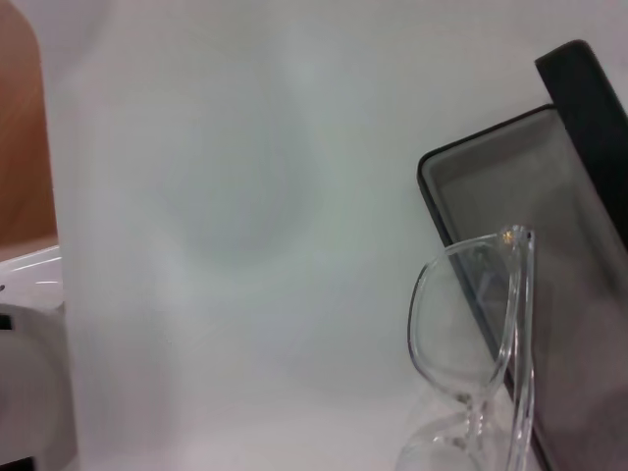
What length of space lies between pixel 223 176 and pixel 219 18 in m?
0.082

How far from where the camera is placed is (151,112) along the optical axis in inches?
11.39

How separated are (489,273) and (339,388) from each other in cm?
8.0

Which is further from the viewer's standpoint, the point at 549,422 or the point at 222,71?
the point at 222,71

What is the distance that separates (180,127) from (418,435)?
6.95 inches

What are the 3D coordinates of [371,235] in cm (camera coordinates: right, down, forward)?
(2.3, -0.1, 26.3)

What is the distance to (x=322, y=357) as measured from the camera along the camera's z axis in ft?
0.836

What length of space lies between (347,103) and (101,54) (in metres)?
0.127

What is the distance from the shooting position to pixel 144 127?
0.288m

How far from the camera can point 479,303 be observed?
0.818ft

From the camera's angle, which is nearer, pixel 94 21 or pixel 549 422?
pixel 549 422

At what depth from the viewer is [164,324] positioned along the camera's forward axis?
26.7 cm

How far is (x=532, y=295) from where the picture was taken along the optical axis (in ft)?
0.808

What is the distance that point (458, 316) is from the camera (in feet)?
0.823

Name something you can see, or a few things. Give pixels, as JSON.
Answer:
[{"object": "glasses", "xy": [471, 325]}]

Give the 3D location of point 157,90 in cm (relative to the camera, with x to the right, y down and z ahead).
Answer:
(-7.9, -7.2, 29.1)

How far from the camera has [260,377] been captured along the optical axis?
10.09 inches
